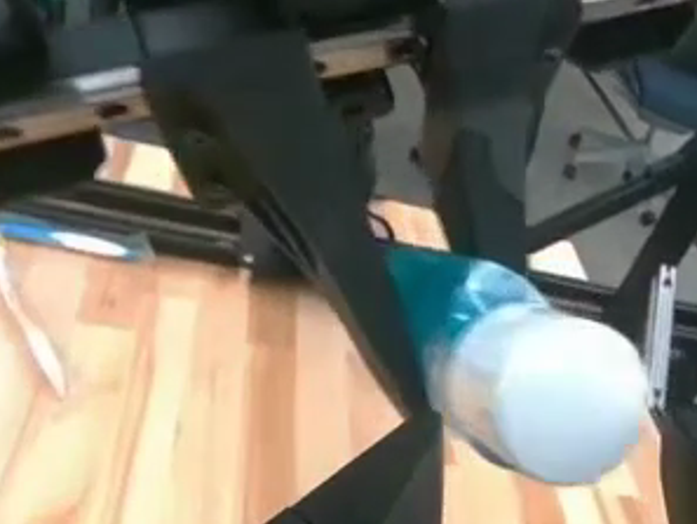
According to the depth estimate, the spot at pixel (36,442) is 550 millimeters from the camera.
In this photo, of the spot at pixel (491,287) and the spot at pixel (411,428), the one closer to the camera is the spot at pixel (411,428).
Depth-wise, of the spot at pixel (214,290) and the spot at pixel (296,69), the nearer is the spot at pixel (296,69).
